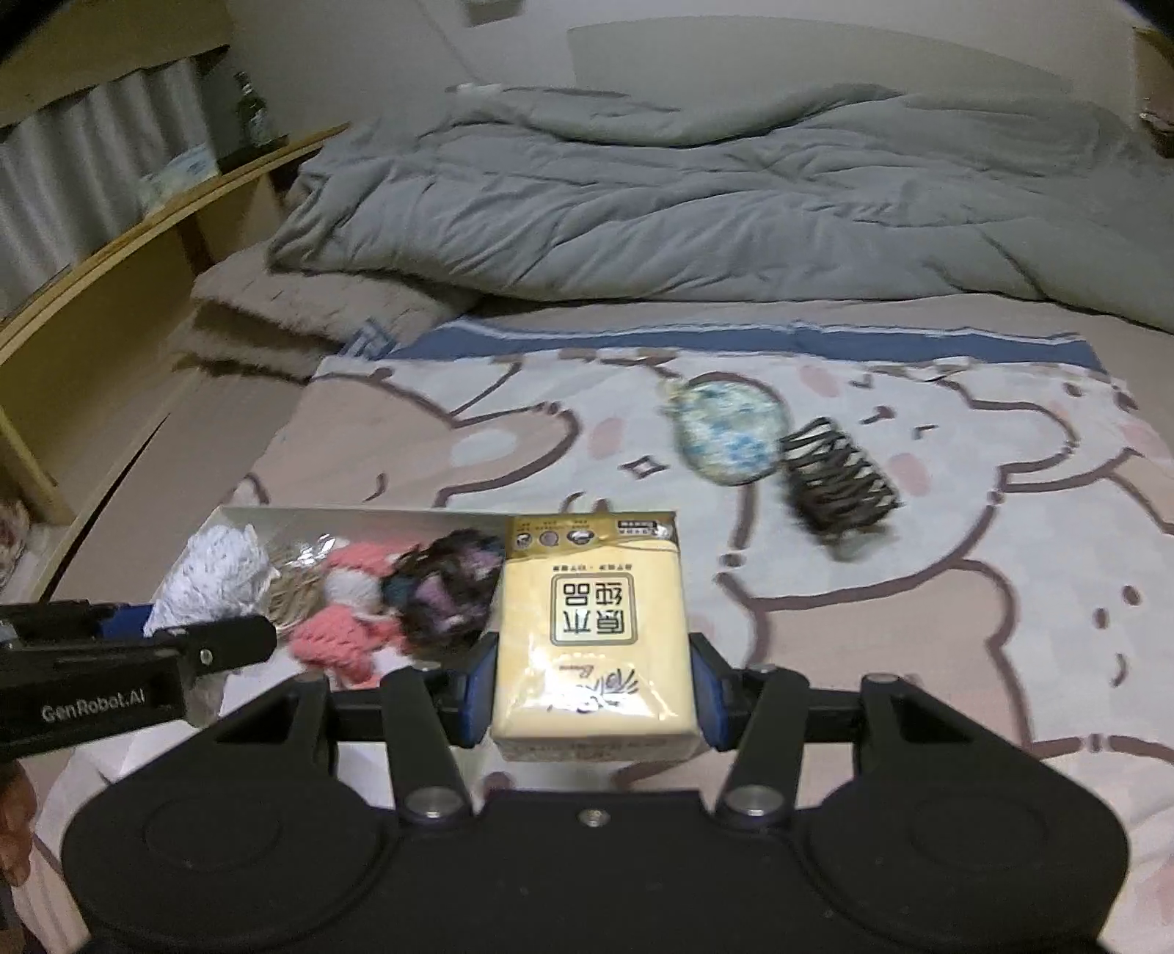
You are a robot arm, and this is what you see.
Does the yellow tissue pack at (593, 650) come in wider than 1.4 inches? yes
Seen from the camera, does the dark-haired crochet doll at (442, 588) appear closer or farther than the yellow tissue pack at (593, 650)? farther
